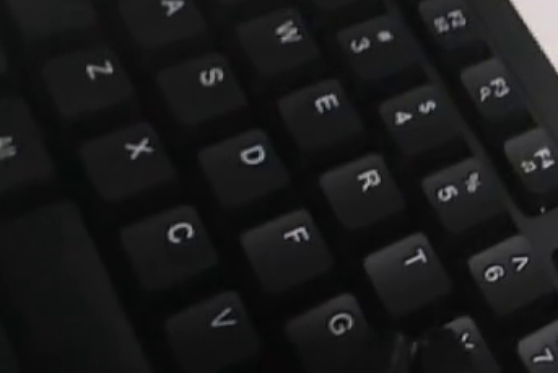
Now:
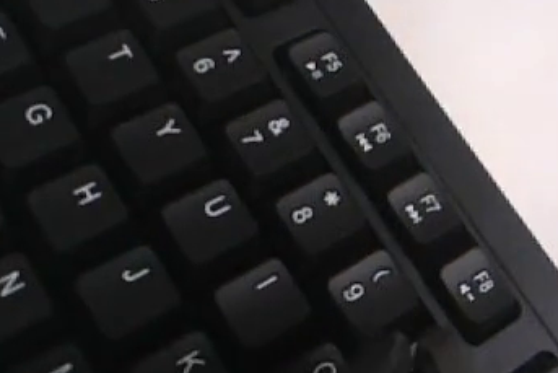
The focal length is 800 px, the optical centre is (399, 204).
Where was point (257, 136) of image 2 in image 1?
[546, 357]
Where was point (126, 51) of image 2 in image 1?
[418, 258]
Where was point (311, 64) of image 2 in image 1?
out of view
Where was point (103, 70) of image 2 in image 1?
[398, 280]
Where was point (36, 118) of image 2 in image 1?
[337, 331]
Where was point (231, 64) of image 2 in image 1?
[518, 275]
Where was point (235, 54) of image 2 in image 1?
[520, 264]
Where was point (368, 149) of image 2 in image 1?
out of view
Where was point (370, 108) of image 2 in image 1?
out of view
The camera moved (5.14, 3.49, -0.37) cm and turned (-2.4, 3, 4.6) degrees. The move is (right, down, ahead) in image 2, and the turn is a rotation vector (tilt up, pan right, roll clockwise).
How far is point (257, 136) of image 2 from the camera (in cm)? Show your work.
Same point in image 1: (546, 357)
Lens distortion: small
With the camera's turn undone = (546, 357) rotated by (2.4, -3, -4.6) degrees = (513, 311)
Parallax in x = 513 - 257 = 256 px
Pixels from centre = 513 - 399 = 114 px
Depth = (focal length * move right - pixels from centre * move ahead) / parallax = (800 * 5.14 - 114 * (-0.37)) / 256 = (4112 - (-42.18)) / 256 = 4154.18 / 256 = 16.2 cm
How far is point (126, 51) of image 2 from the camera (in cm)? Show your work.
Same point in image 1: (418, 258)
Lens distortion: small
With the camera's turn undone = (418, 258) rotated by (2.4, -3, -4.6) degrees = (379, 224)
Parallax in x = 379 - 126 = 253 px
Pixels from centre = 379 - 399 = -20 px
Depth = (focal length * move right - pixels from centre * move ahead) / parallax = (800 * 5.14 - (-20) * (-0.37)) / 253 = (4112 - 7.4) / 253 = 4104.6 / 253 = 16.2 cm
